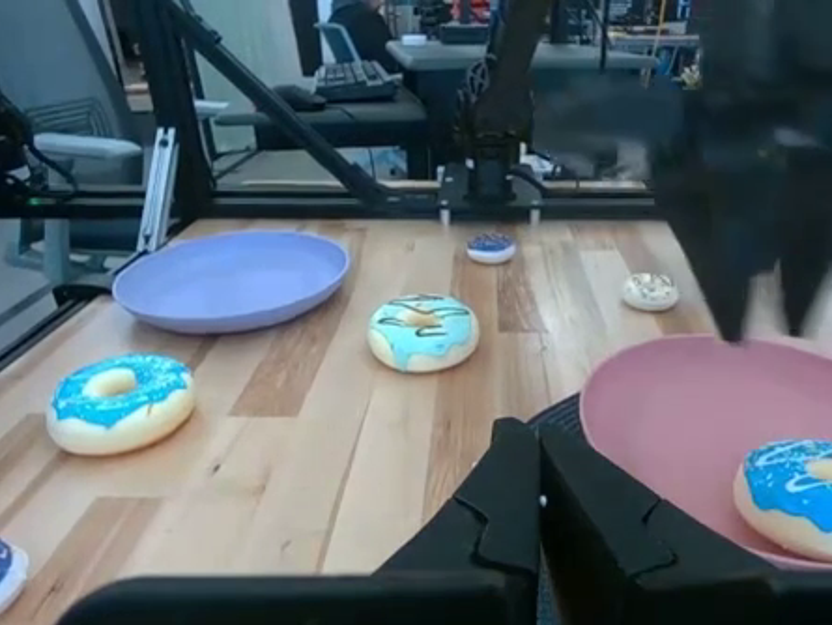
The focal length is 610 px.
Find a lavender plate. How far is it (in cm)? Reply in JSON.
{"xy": [240, 281], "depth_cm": 55.3}
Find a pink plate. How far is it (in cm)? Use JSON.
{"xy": [692, 399], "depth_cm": 37.9}
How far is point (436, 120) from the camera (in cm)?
110.2
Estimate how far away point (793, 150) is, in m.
0.222
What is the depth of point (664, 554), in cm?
6.1
